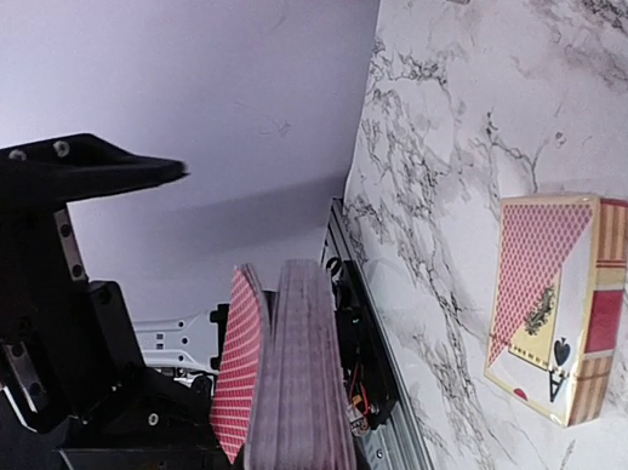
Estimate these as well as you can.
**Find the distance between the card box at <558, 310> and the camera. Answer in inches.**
5.8 in

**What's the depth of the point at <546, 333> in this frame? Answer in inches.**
6.0 in

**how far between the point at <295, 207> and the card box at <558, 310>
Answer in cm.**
48.3 cm

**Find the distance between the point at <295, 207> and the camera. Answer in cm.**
60.8 cm

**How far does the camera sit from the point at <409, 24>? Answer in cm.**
33.6 cm

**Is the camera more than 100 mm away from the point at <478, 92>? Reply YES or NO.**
YES

